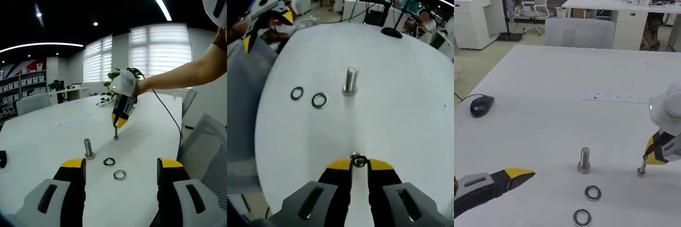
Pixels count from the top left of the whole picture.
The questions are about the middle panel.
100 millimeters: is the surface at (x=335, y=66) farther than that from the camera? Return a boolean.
True
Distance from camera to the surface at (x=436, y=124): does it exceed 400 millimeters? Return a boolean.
False
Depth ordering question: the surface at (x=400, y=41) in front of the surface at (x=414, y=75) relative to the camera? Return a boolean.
False
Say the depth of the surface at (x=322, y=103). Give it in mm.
205
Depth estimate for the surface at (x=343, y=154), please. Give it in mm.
172
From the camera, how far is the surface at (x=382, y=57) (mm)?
258
